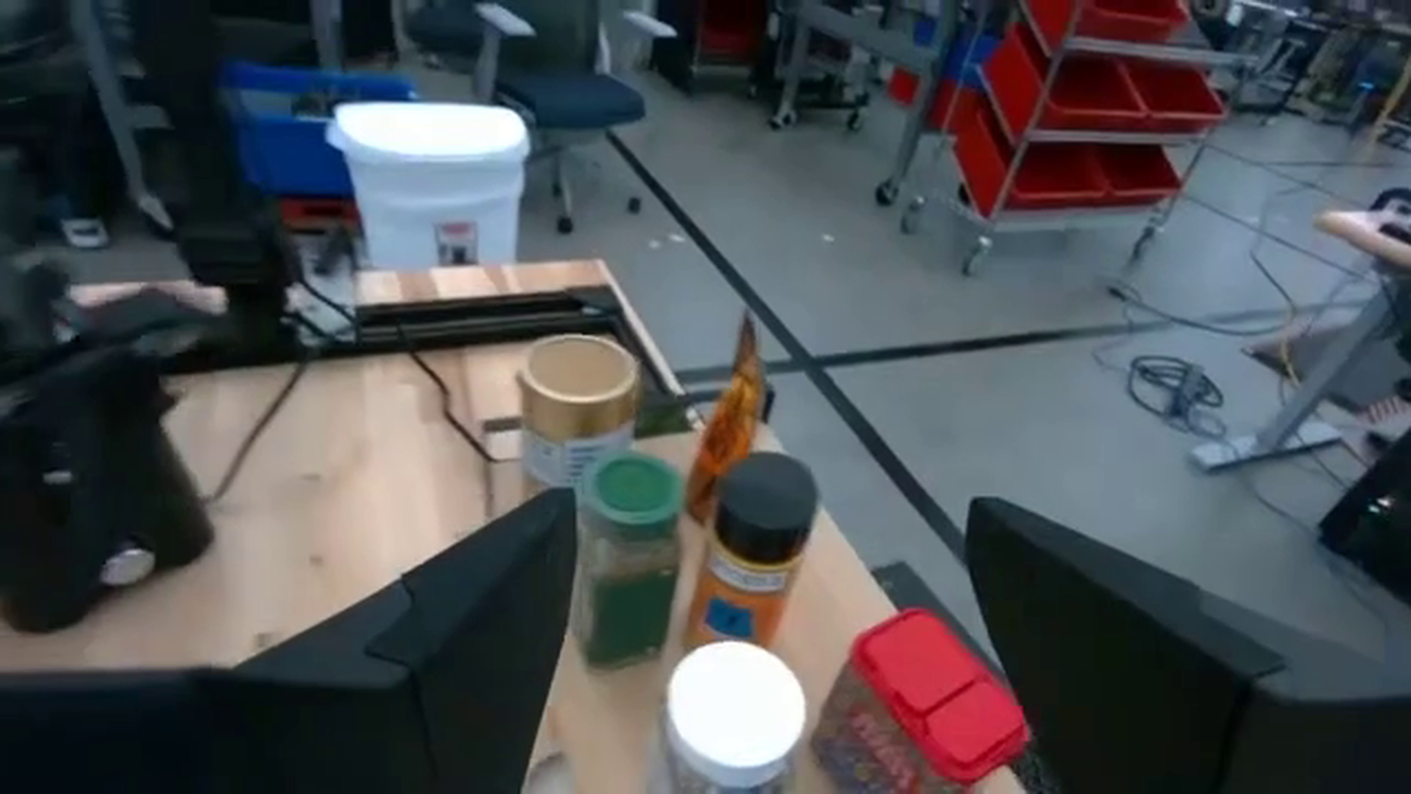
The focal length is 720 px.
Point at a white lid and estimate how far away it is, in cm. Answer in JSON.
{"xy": [737, 715], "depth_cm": 22.9}
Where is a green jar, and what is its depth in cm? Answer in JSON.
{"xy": [629, 488], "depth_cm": 30.2}
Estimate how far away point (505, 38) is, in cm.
256.8
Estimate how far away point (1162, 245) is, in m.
3.654
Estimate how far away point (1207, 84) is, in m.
3.052
